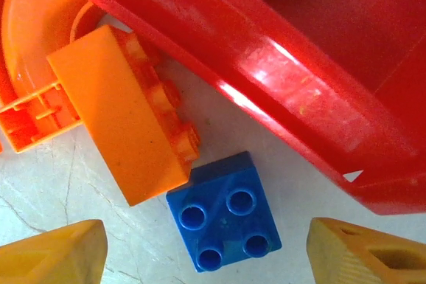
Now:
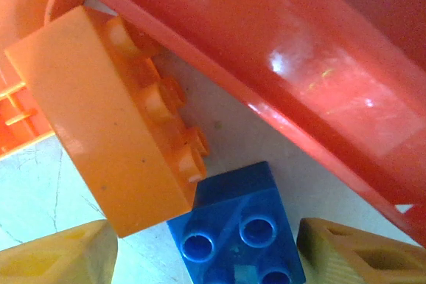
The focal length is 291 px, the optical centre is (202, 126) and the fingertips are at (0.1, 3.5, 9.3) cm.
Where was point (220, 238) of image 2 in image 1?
[211, 210]
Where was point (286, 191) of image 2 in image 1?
[267, 178]
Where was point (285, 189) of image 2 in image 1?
[266, 177]
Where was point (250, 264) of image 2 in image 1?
[236, 232]
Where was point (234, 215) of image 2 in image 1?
[222, 191]
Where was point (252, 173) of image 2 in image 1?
[236, 159]
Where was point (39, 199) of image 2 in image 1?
[53, 188]
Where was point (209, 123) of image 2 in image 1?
[201, 120]
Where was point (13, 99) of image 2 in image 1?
[42, 98]
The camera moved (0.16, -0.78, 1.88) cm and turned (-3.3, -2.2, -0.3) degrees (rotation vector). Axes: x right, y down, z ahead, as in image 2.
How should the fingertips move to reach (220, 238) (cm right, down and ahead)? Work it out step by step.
Match in image 1: (211, 210)
Lens distortion: small
Without the rotation = (211, 210) rotated by (3.3, 2.2, 0.3) degrees = (222, 192)
Parallax in y = 192 - 238 = -46 px
Pixels from centre = 192 - 126 = 66 px
Depth = (focal length · move down - pixels from centre · move ahead) / parallax = (291 · (-0.78) - 66 · 1.88) / (-46) = (-226.98 - 124.08) / (-46) = -351.06 / (-46) = 7.6 cm
Right of the camera = (x - centre x) · depth / focal length = (220 - 202) · 7.6 / 291 = 0.5 cm
Down from the camera = (y - centre y) · depth / focal length = (238 - 126) · 7.6 / 291 = 2.9 cm
Offset = (right, down, depth) - fingertips = (0.5, 2.9, 7.6) - (0.1, 3.5, 9.3) = (0.4, -0.6, -1.7) cm
Is that point where the fingertips would close? maybe
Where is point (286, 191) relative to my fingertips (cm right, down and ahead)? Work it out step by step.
Match in image 1: (267, 178)
Lens distortion: small
Without the rotation = (267, 178) rotated by (3.3, 2.2, 0.3) degrees = (278, 162)
Parallax in y = 162 - 191 = -29 px
Pixels from centre = 162 - 126 = 36 px
Depth = (focal length · move down - pixels from centre · move ahead) / parallax = (291 · (-0.78) - 36 · 1.88) / (-29) = (-226.98 - 67.68) / (-29) = -294.66 / (-29) = 10.2 cm
Right of the camera = (x - centre x) · depth / focal length = (286 - 202) · 10.2 / 291 = 2.9 cm
Down from the camera = (y - centre y) · depth / focal length = (191 - 126) · 10.2 / 291 = 2.3 cm
Offset = (right, down, depth) - fingertips = (2.9, 2.3, 10.2) - (0.1, 3.5, 9.3) = (2.8, -1.2, 0.9) cm
Is that point where the fingertips would close? maybe
